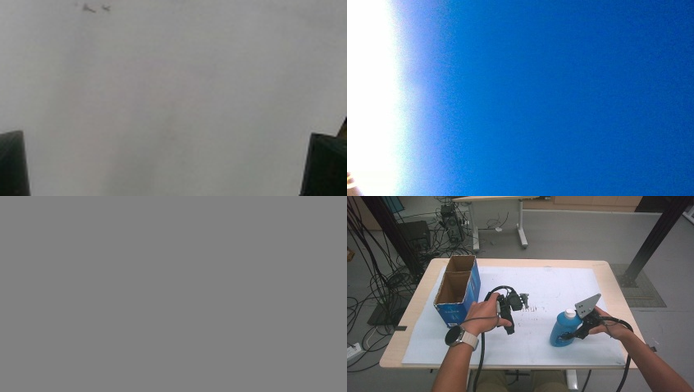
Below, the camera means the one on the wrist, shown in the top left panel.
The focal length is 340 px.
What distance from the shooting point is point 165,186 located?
0.209m

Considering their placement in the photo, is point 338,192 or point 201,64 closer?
point 338,192

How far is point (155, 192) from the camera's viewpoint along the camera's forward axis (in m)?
0.209

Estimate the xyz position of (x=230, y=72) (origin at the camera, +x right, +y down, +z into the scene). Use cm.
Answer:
(3.2, -1.4, 20.2)

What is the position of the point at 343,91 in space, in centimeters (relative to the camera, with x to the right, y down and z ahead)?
(9.7, -0.3, 20.9)

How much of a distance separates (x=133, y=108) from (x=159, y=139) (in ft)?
0.082

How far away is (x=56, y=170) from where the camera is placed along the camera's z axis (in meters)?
0.203

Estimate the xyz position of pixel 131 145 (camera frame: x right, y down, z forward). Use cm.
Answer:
(-2.6, 2.9, 20.4)

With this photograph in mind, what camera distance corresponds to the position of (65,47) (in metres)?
0.193

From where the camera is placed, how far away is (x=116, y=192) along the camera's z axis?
207 mm

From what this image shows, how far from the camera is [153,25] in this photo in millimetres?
195

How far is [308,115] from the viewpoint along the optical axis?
20.9 cm

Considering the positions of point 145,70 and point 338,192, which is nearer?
point 338,192

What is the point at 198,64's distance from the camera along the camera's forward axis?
20.0 centimetres

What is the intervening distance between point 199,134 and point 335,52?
3.49 inches

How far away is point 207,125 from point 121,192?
0.068 meters

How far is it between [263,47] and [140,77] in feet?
0.235

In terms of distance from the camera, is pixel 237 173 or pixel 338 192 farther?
pixel 237 173

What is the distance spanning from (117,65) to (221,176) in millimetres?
93

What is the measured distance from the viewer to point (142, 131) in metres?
0.203

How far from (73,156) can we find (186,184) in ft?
0.236
